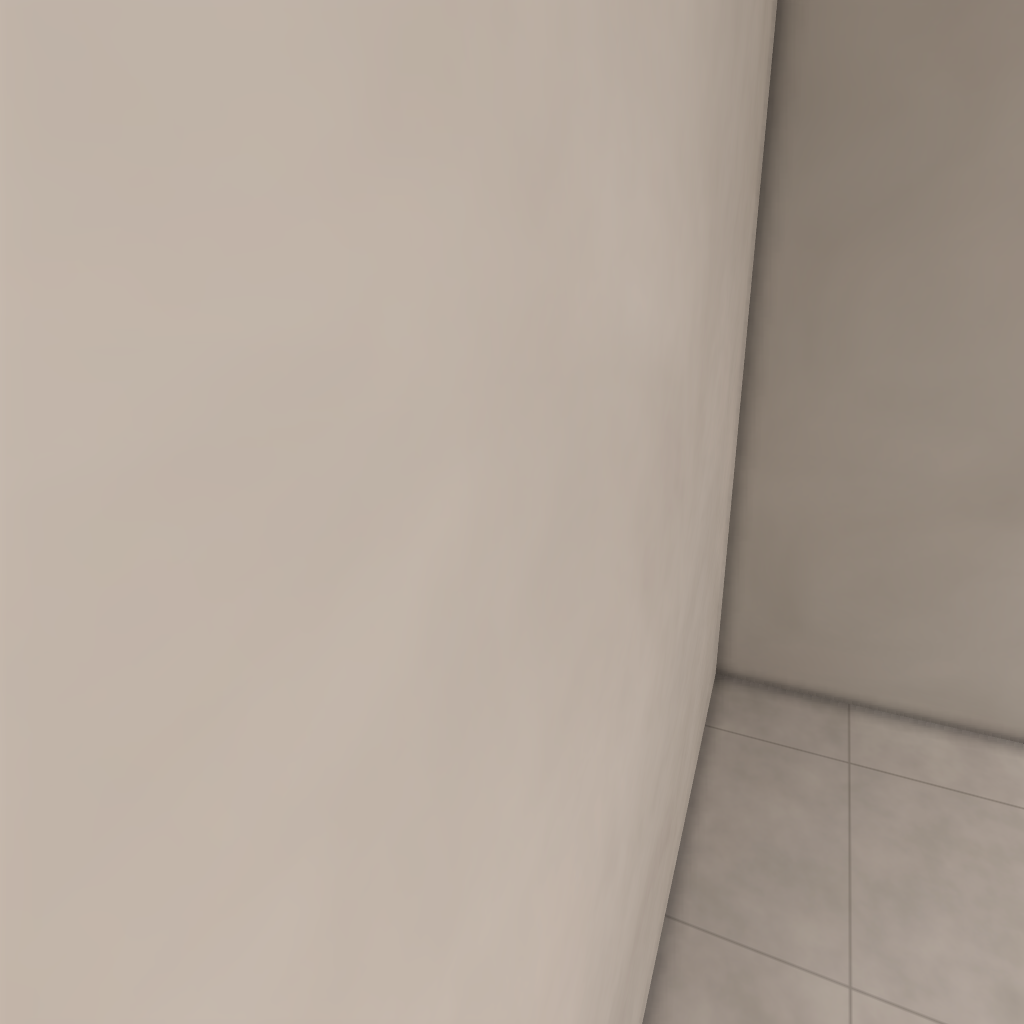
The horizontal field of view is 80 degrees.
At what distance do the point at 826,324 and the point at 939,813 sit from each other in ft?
2.98

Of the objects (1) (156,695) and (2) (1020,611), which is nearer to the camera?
(1) (156,695)

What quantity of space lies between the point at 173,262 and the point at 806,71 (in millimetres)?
974

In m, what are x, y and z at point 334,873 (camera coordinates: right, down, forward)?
(-0.043, 0.087, 0.147)

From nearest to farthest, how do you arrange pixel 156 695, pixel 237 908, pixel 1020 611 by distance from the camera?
1. pixel 156 695
2. pixel 237 908
3. pixel 1020 611

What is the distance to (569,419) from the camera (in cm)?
25.9

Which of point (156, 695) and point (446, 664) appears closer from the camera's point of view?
point (156, 695)

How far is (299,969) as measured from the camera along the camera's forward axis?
14.0 centimetres

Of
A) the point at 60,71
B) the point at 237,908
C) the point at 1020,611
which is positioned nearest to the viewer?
the point at 60,71

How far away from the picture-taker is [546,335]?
0.22 metres

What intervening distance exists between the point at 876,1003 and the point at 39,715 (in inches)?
48.86

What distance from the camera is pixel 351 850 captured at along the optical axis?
0.15 metres

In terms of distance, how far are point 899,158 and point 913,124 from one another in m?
0.04

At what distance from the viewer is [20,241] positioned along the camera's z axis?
7.2 cm

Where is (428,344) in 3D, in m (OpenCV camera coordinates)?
(-0.021, -0.042, 0.154)

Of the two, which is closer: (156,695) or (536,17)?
(156,695)

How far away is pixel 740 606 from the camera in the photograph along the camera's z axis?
4.276 feet

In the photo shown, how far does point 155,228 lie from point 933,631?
1.39 metres

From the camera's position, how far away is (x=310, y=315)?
0.12 m

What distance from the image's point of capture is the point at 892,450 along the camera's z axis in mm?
1002

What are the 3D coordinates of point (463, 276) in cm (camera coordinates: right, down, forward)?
(-1.3, -6.4, 16.5)

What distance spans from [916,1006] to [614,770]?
2.845 feet

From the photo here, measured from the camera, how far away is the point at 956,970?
0.93m
